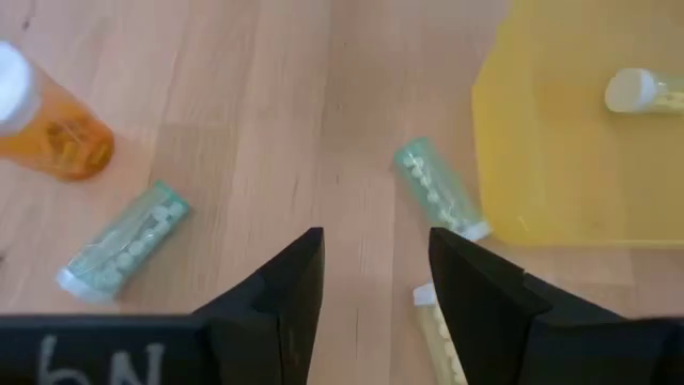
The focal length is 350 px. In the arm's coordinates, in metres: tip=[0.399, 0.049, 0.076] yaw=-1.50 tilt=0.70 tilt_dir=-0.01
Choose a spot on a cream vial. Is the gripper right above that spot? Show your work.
Cream vial: pixel (641, 91)
Going straight down, the gripper lands at: (353, 276)
Gap right in the image ≈ 0.178 m
Gap up in the image ≈ 0.110 m
Image right, in the arm's axes = (cos(yaw), sin(yaw)) = (cos(-1.50), sin(-1.50)) = (0.071, -0.997)
Image up, in the arm's axes = (-sin(yaw), cos(yaw)) = (0.997, 0.071)
Move = gap right × image right + gap up × image up = 0.178 × (0.071, -0.997) + 0.110 × (0.997, 0.071) = (0.122, -0.170) m
Goal = tip + move = (0.399, 0.049) + (0.122, -0.170) = (0.521, -0.121) m
Distance to move = √(0.122² + (-0.170)²) = 0.209 m
Lined up (within 0.02 m)? 0.209 ≥ 0.02, so no
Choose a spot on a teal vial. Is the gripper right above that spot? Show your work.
Teal vial: pixel (437, 191)
Going straight down, the gripper lands at: (353, 276)
Gap right in the image ≈ 0.045 m
Gap up in the image ≈ 0.044 m
Image right, in the arm's axes = (cos(yaw), sin(yaw)) = (cos(-1.50), sin(-1.50)) = (0.071, -0.997)
Image up, in the arm's axes = (-sin(yaw), cos(yaw)) = (0.997, 0.071)
Move = gap right × image right + gap up × image up = 0.045 × (0.071, -0.997) + 0.044 × (0.997, 0.071) = (0.047, -0.042) m
Goal = tip + move = (0.399, 0.049) + (0.047, -0.042) = (0.446, 0.007) m
Distance to move = √(0.047² + (-0.042)²) = 0.063 m
Lined up (within 0.02 m)? 0.063 ≥ 0.02, so no
